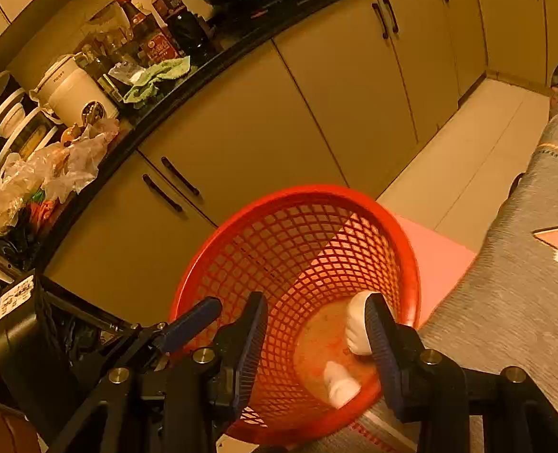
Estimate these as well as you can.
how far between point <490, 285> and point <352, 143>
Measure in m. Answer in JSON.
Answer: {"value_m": 0.799}
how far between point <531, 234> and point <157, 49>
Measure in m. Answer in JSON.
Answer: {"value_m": 0.802}
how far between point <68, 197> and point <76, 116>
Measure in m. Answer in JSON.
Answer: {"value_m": 0.275}
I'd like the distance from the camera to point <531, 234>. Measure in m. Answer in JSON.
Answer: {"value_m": 0.133}
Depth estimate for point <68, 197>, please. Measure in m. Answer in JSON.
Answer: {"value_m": 0.511}
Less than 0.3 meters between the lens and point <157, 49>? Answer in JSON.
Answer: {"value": false}
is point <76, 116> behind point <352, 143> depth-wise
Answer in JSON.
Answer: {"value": false}
